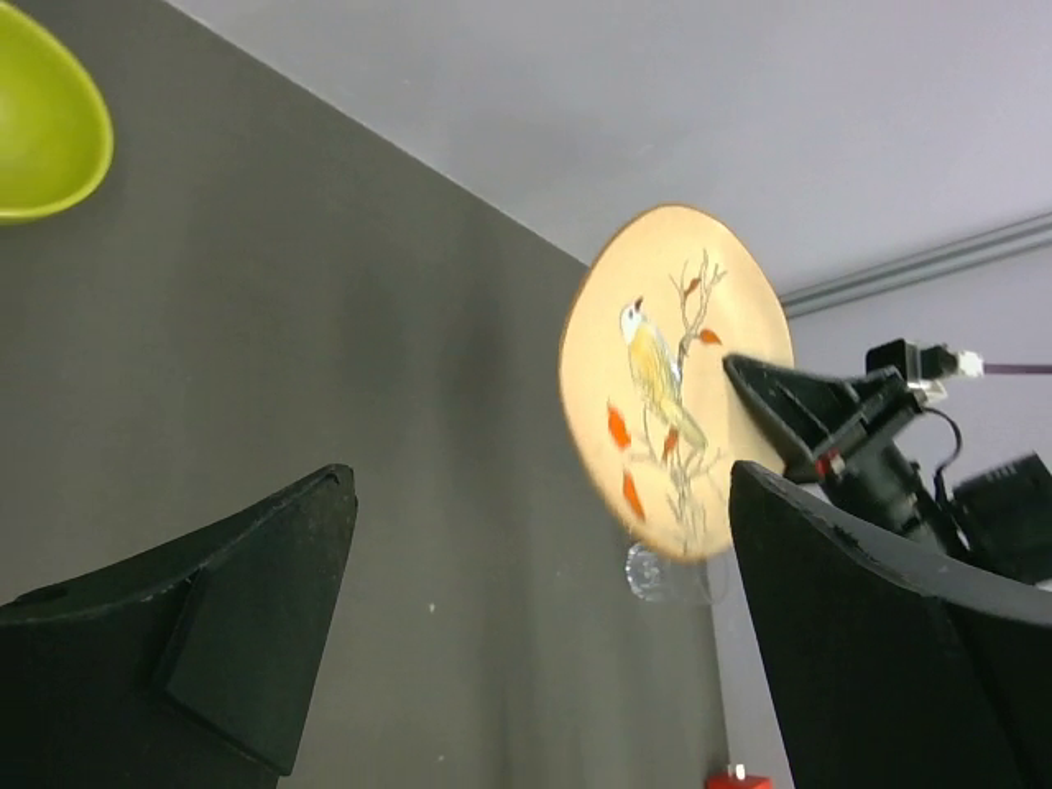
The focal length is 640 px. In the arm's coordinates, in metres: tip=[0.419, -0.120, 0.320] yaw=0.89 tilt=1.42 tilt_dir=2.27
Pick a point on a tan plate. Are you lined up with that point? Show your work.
Tan plate: pixel (674, 296)
Spot straight below the gripper: (73, 597)
Gap right in the picture ≈ 0.184 m
Gap up in the picture ≈ 0.173 m
Picture right, in the arm's axes = (cos(yaw), sin(yaw)) = (cos(0.89), sin(0.89)) = (0.629, 0.777)
Picture up, in the arm's axes = (-sin(yaw), cos(yaw)) = (-0.777, 0.629)
Move = gap right × picture right + gap up × picture up = 0.184 × (0.629, 0.777) + 0.173 × (-0.777, 0.629) = (-0.019, 0.252) m
Target = tip + move = (0.419, -0.120) + (-0.019, 0.252) = (0.400, 0.132) m
Distance to move = √((-0.019)² + 0.252²) = 0.253 m
Lined up (within 0.02 m)? 0.253 ≥ 0.02, so no
